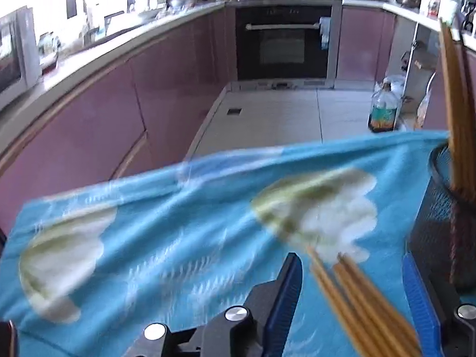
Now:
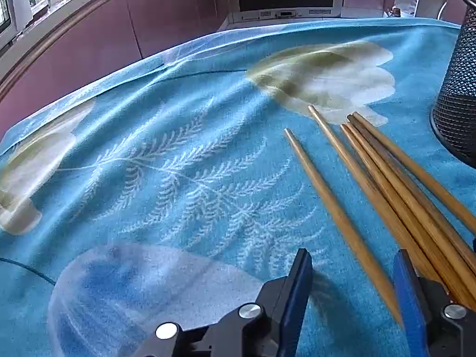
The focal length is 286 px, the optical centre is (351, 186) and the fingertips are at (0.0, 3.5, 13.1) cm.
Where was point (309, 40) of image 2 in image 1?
[303, 166]
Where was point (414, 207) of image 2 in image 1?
[387, 334]
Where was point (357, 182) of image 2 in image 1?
[344, 314]
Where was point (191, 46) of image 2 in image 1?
[200, 166]
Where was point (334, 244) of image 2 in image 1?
out of view
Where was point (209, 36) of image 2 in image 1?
[217, 158]
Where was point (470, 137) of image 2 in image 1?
[438, 262]
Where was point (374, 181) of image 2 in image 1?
[357, 312]
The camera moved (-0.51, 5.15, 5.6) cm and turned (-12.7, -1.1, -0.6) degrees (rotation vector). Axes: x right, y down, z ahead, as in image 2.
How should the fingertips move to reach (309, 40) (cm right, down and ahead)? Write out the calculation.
Match in image 1: (303, 166)
Lens distortion: too large to triangulate
Depth by eye ≈ 24.5 cm
Right of the camera ≈ -4.0 cm
Down from the camera ≈ -14.0 cm
From the fingertips = (right, down, depth) - fingertips = (-4.0, -14.0, 24.5) - (0.0, 3.5, 13.1) = (-4.0, -17.5, 11.4) cm
Would the fingertips close on that exact spot? no
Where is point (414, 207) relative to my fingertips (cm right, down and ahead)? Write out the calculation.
Match in image 1: (387, 334)
Lens distortion: too large to triangulate
Depth by eye ≈ 14.9 cm
Right of the camera = (x - centre x) × depth / focal length = (414 - 351) × 14.9 / 286 = 3.3 cm
Down from the camera = (y - centre y) × depth / focal length = (207 - 186) × 14.9 / 286 = 1.1 cm
From the fingertips = (right, down, depth) - fingertips = (3.3, 1.1, 14.9) - (0.0, 3.5, 13.1) = (3.3, -2.4, 1.8) cm
Would the fingertips close on that exact spot? no
